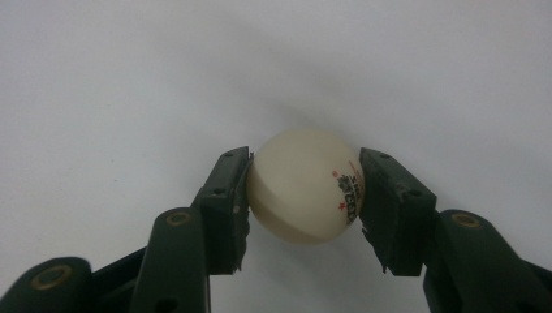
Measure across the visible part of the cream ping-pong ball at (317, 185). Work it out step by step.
Real size ≈ 3.5 cm
Edges: (248, 185), (363, 185)
Apparent size = 363 - 248 = 115 px
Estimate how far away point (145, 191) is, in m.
0.141
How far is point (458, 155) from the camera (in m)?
0.150
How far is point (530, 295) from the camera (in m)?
0.047
